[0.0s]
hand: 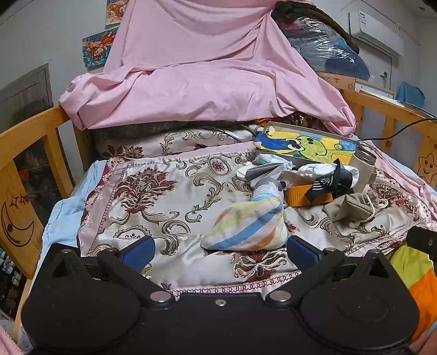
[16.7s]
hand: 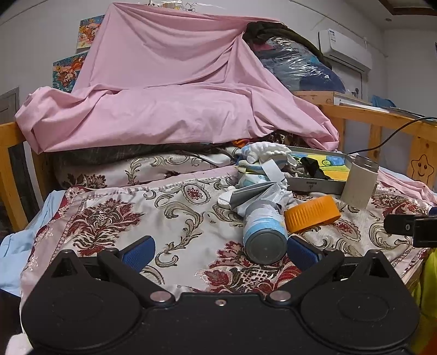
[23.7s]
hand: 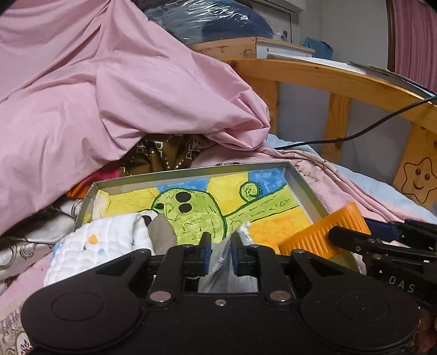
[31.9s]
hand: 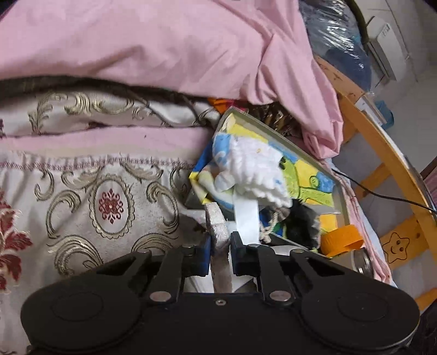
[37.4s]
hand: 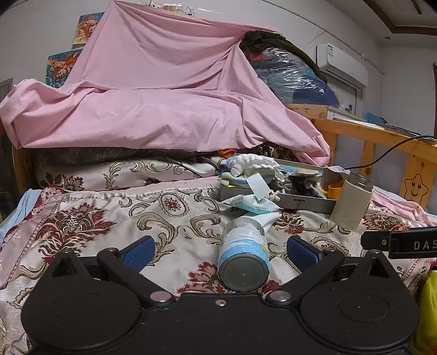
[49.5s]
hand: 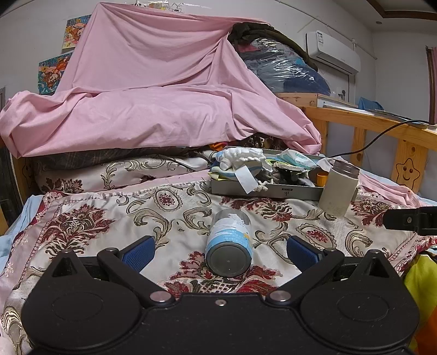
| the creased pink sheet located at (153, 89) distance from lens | 27.7 inches |
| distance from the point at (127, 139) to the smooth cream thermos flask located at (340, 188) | 20.8 inches |
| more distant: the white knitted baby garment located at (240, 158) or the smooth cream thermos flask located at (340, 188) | the white knitted baby garment |
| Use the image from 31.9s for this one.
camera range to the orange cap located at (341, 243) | 13.3 inches |
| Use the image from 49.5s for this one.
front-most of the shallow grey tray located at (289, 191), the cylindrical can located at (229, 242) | the cylindrical can |
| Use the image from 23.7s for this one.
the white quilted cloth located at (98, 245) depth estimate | 6.9 inches |
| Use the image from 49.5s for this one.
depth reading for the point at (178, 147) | 24.0 inches |
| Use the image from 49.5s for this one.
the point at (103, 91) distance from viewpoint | 23.5 inches |
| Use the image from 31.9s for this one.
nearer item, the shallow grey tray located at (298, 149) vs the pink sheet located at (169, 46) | the pink sheet |
